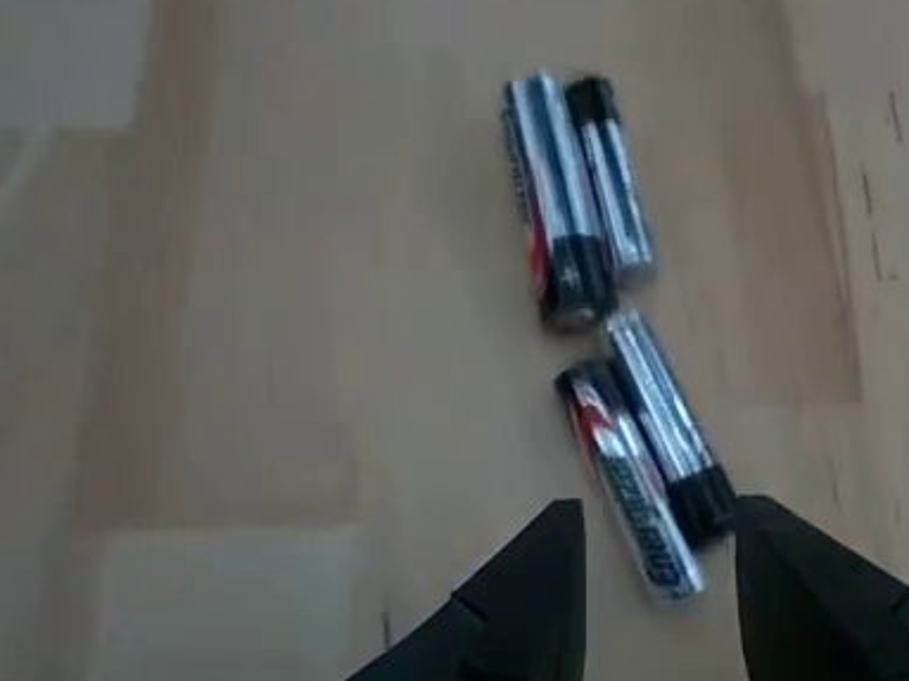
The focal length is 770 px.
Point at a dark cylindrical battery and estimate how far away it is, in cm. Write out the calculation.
Position in the image: (698, 489)
Endpoints: (610, 315), (721, 536)
Size in pixels = sqrt((721 - 610)^2 + (536 - 315)^2) = 247 px
Real size: about 4.2 cm
Depth = focal length * real size / size in pixels = 770 * 4.2 / 247 = 13.1 cm
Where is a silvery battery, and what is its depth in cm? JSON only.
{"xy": [594, 100], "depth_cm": 15.0}
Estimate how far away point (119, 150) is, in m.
0.146
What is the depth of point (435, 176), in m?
0.151
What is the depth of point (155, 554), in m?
0.122
